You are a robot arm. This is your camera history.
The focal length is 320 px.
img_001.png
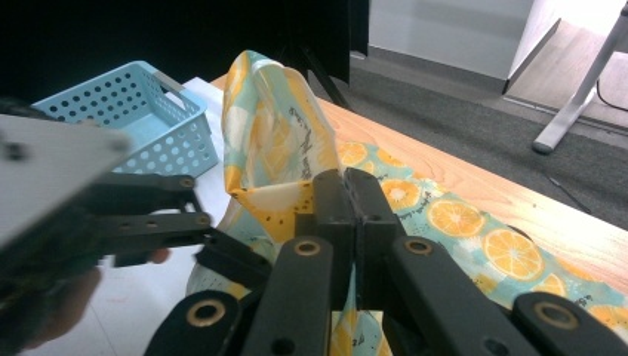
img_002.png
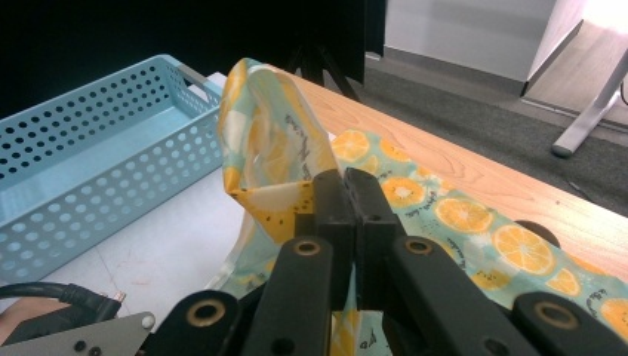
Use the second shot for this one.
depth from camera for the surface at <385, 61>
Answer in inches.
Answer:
~72.1 inches
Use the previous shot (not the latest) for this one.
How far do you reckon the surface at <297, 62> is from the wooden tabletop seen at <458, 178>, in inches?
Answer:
~50.9 inches
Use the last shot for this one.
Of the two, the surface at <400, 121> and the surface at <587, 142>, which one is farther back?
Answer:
the surface at <587, 142>
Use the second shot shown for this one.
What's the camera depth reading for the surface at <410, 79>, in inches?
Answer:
~66.2 inches
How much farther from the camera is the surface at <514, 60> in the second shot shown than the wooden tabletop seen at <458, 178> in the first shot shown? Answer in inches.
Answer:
40.6 inches
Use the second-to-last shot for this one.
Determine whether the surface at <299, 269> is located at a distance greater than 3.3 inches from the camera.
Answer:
no
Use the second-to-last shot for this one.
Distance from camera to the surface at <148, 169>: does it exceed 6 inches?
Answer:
yes
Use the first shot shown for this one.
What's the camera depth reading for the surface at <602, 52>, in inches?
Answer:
~47.0 inches
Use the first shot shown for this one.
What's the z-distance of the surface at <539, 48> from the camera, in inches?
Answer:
~66.4 inches
